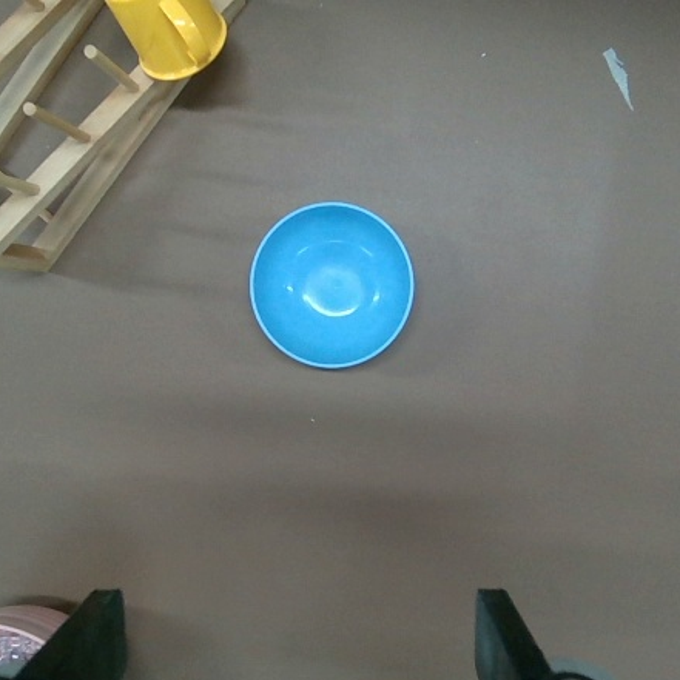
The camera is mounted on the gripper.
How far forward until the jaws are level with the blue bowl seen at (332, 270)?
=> 0.371 metres
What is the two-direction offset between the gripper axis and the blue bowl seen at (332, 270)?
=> 0.003 metres to the right / 0.123 metres up
